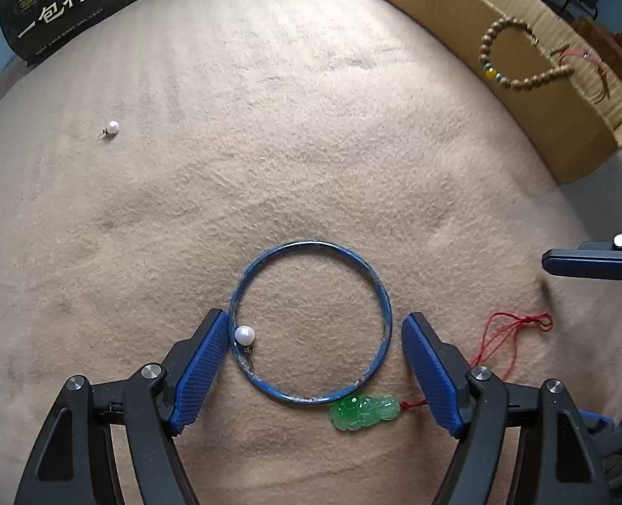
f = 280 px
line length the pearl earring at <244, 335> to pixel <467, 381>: 8.5 centimetres
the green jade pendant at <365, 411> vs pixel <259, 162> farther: pixel <259, 162>
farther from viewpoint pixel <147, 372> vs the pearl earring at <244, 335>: the pearl earring at <244, 335>
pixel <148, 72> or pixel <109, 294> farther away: pixel <148, 72>
